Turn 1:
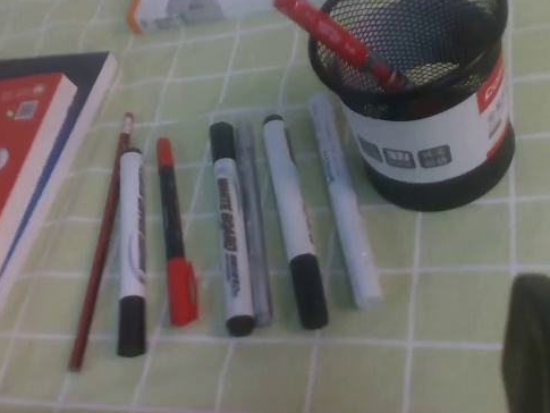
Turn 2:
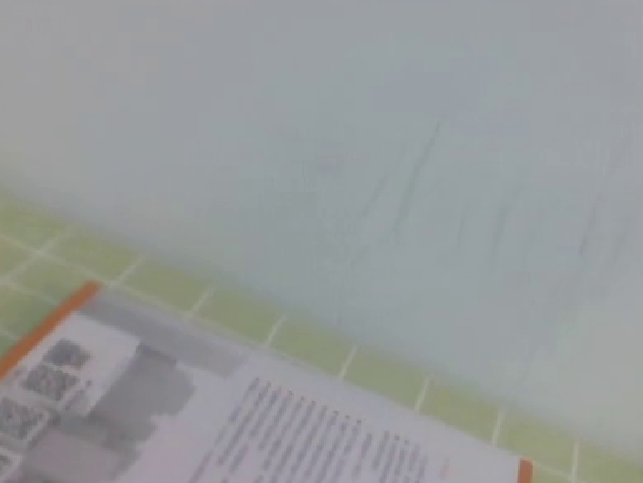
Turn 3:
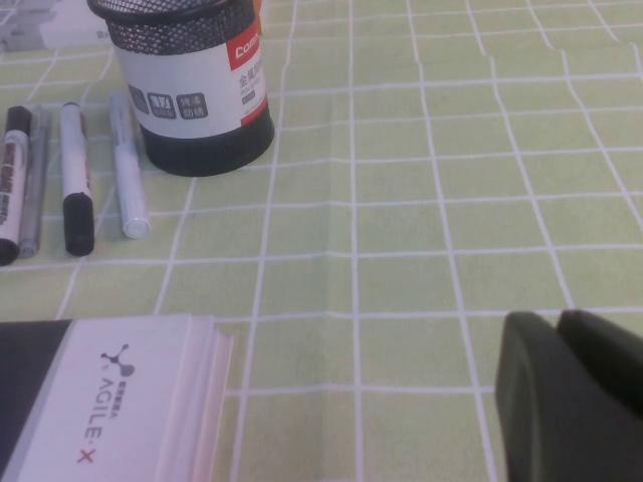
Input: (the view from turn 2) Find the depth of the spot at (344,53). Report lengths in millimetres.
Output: about 568 mm
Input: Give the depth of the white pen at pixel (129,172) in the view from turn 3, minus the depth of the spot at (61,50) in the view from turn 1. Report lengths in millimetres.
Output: -218 mm
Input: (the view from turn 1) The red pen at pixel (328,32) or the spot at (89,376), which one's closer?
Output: the red pen at pixel (328,32)
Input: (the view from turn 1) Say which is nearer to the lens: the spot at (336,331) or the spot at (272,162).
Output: the spot at (336,331)
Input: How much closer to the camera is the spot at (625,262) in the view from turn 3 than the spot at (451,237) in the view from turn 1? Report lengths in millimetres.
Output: 68 mm
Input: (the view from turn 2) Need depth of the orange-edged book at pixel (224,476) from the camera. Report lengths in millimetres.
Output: about 461 mm
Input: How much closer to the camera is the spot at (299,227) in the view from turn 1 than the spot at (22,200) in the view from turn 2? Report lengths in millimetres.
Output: 285 mm
